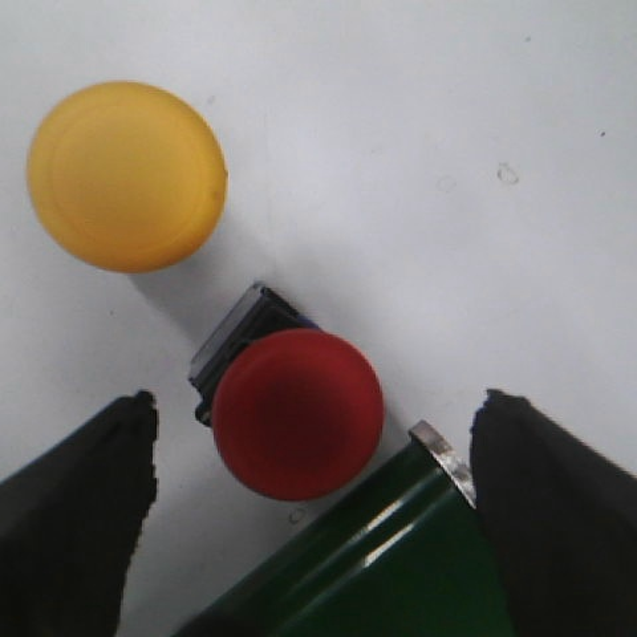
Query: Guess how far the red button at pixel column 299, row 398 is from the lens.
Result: around 142 mm
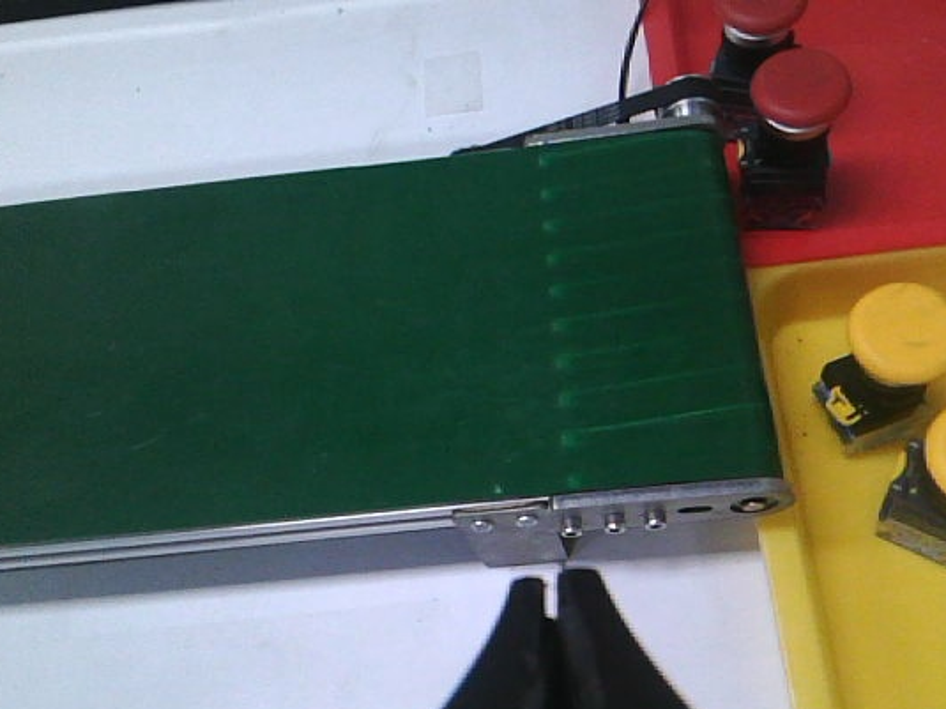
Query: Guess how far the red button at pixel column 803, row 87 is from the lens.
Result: around 334 mm
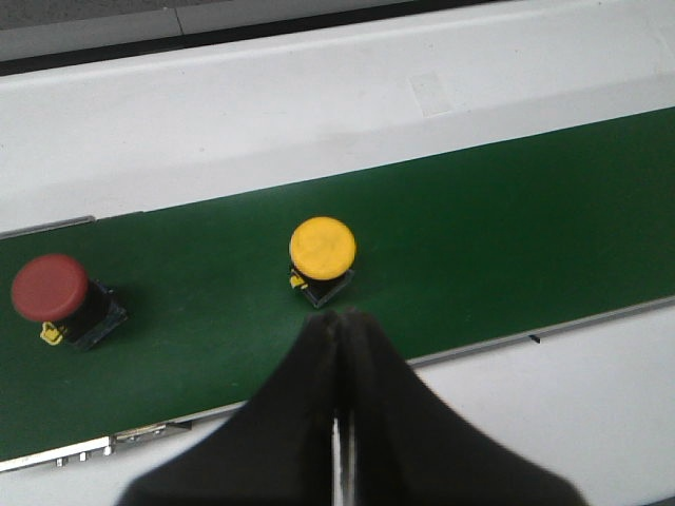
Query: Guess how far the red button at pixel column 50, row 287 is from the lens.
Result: around 274 mm
